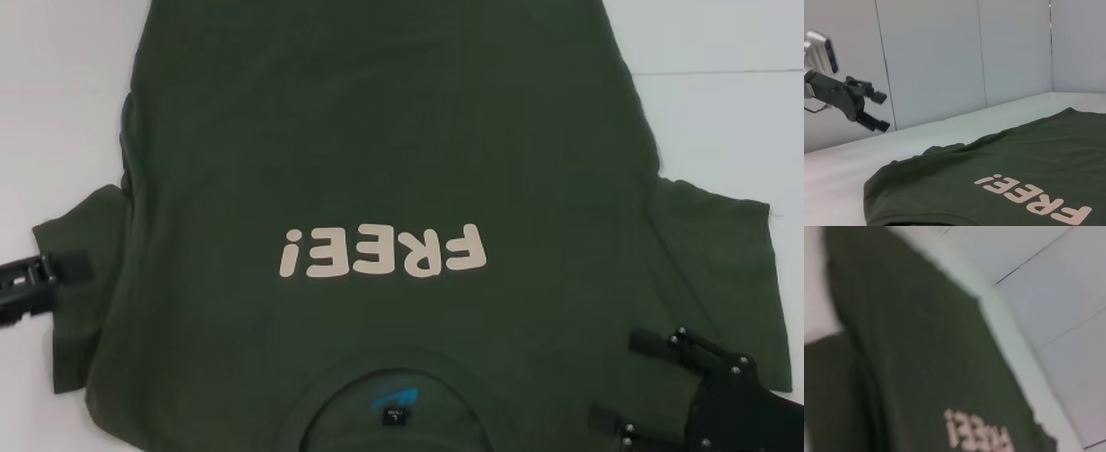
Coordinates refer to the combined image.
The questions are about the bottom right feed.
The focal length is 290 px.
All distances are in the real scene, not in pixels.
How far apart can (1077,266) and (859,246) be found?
35.31 inches

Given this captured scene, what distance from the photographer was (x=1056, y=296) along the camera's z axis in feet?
3.644

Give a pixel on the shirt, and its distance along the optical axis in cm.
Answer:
(922, 358), 41.4 cm

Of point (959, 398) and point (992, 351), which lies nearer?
point (959, 398)

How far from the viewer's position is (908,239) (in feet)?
2.292

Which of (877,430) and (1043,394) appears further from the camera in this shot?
(1043,394)

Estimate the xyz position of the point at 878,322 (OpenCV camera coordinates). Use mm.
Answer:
(-97, -24, 379)

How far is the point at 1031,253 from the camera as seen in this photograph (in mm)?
1214

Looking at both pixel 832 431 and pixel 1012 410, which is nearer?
pixel 832 431

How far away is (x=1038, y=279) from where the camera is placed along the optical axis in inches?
46.75

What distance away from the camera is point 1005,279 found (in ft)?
4.228

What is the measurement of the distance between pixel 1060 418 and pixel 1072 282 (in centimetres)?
51.9

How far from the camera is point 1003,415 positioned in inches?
21.01

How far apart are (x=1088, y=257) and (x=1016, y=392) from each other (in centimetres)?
69.6

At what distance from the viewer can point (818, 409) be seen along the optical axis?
239 millimetres

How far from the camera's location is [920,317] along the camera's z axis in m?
0.488

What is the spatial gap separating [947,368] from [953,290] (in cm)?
33.4

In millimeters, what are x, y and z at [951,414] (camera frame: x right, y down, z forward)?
(0, 101, 393)
